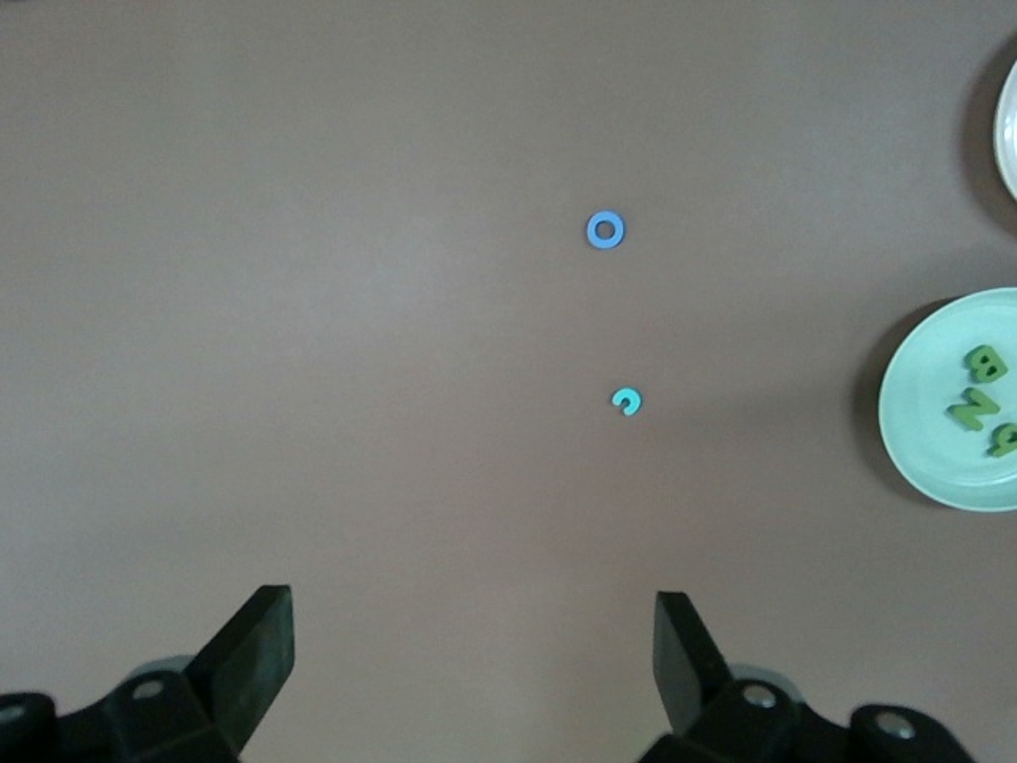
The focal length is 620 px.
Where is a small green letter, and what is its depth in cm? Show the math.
Position in the image: (982, 406)
Edges: (960, 424), (986, 396)
Span in pixels = √((986 - 960)² + (424 - 396)²) = 38 px
Actual span ≈ 3.3 cm
Depth = focal length × actual span / span in pixels = 620 × 3.3 / 38 = 53.8 cm
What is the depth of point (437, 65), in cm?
55.4
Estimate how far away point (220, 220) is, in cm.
59.6
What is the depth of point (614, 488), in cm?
60.3
